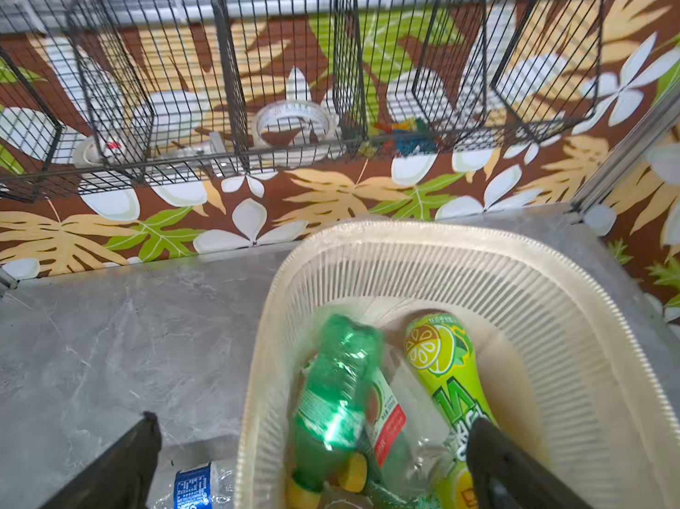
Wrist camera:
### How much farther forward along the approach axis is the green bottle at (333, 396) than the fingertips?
approx. 136 mm

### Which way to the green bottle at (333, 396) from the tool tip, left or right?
right

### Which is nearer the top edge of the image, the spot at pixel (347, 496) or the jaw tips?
the jaw tips

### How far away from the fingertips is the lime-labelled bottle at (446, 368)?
approx. 234 mm

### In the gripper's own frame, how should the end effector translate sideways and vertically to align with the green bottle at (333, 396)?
22 mm to the right; 137 mm down

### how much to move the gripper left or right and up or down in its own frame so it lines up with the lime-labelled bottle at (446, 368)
127 mm to the right; 123 mm down

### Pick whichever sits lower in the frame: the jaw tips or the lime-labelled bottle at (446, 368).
the jaw tips

